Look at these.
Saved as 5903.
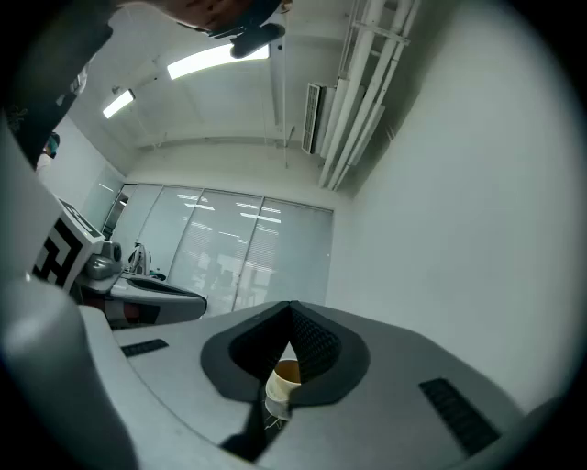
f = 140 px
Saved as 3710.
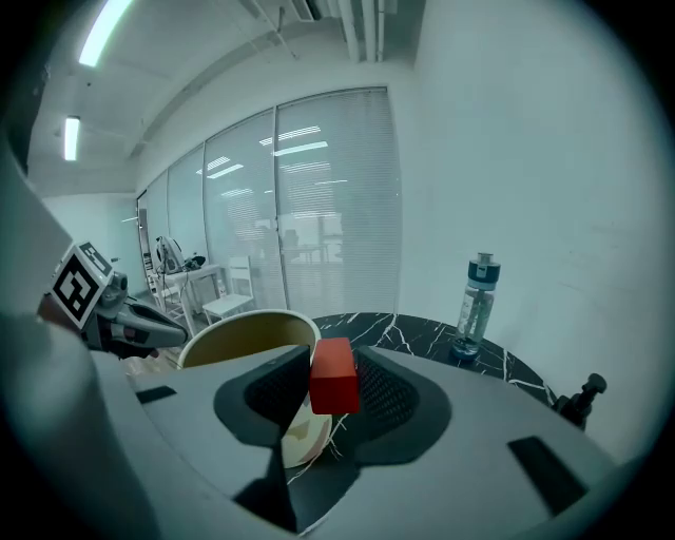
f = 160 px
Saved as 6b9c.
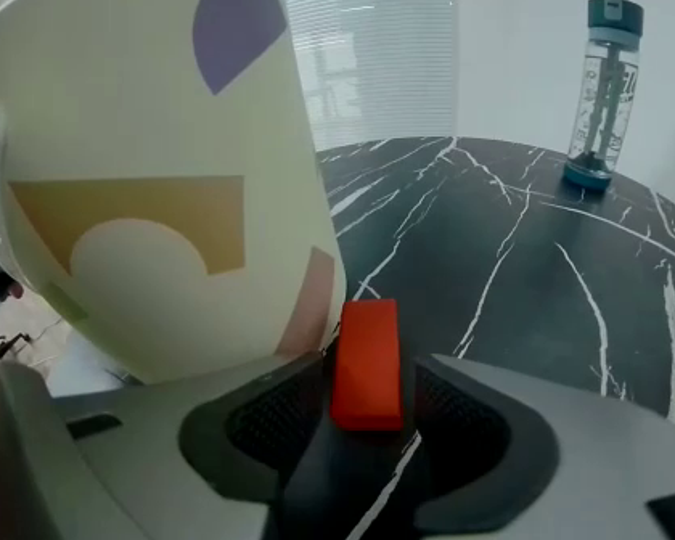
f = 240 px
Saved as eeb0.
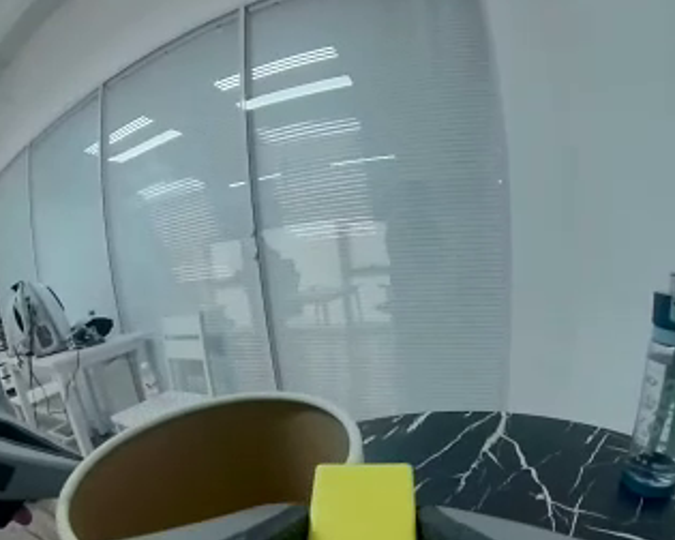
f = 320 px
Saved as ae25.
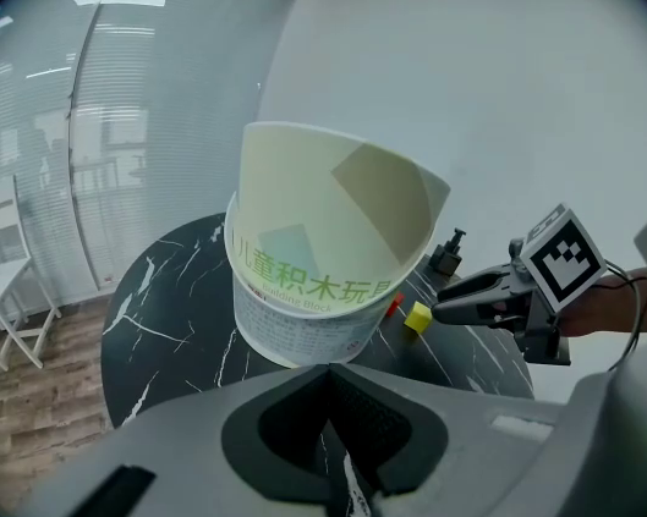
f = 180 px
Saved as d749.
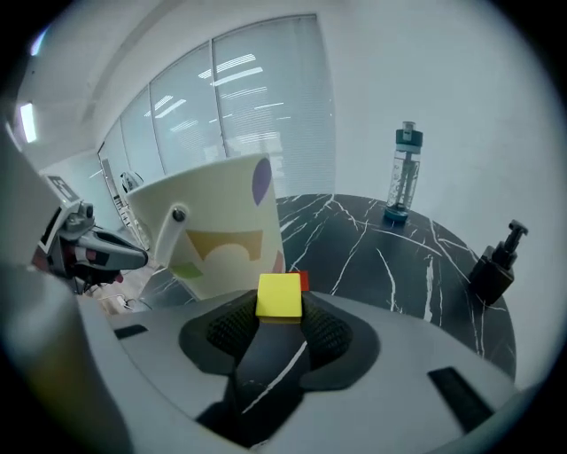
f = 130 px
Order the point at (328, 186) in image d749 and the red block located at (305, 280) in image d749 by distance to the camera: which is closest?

The red block located at (305, 280) in image d749.

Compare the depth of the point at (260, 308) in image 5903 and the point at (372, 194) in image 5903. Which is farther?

The point at (372, 194) in image 5903.

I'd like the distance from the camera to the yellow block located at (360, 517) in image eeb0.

Roughly 0.3 feet.

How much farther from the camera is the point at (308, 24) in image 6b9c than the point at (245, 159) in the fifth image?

2.3 feet.

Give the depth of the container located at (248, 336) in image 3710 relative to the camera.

Roughly 0.8 feet.

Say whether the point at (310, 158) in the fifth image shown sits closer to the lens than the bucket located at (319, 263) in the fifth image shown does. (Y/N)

Y.

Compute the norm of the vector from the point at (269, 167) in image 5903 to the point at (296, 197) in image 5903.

Roughly 2.6 feet.

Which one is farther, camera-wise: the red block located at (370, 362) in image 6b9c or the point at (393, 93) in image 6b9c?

The point at (393, 93) in image 6b9c.

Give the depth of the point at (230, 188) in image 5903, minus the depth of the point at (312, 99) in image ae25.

3.6 feet.

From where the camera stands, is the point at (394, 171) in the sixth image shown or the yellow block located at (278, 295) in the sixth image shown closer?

The yellow block located at (278, 295) in the sixth image shown.

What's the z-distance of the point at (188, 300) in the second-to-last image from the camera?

Roughly 0.6 feet.

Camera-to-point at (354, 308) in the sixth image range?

Roughly 0.2 feet.

